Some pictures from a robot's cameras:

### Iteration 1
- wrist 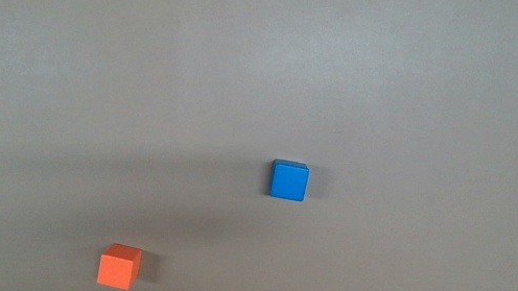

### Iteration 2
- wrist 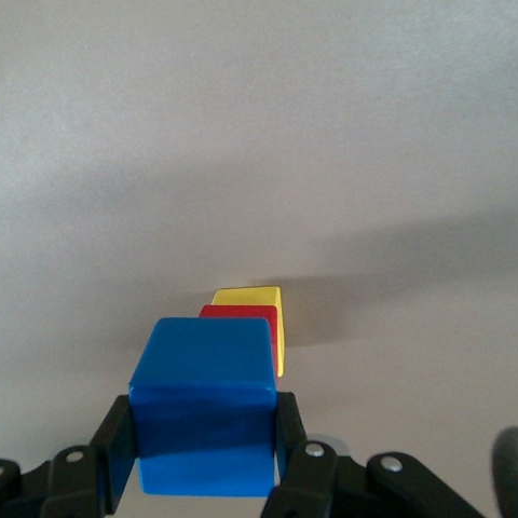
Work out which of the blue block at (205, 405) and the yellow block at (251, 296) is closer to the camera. Should be the blue block.
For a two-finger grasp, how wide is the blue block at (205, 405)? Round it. About 5 centimetres.

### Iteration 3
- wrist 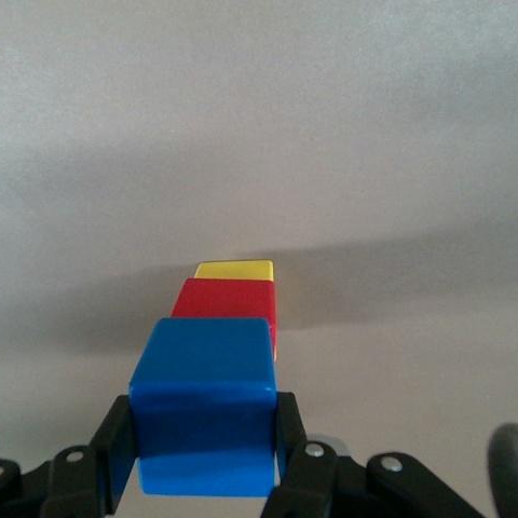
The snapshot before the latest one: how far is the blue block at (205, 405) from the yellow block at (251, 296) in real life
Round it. Just about 17 centimetres.
